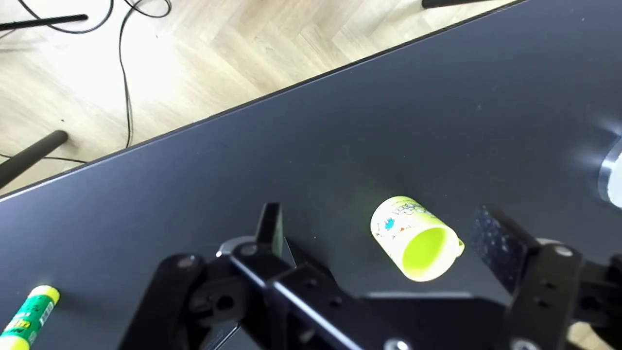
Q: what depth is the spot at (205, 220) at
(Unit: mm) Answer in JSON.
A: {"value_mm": 472}
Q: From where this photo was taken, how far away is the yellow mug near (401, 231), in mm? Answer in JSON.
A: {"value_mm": 471}
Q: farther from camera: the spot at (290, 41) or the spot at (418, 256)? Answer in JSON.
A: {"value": "spot at (290, 41)"}
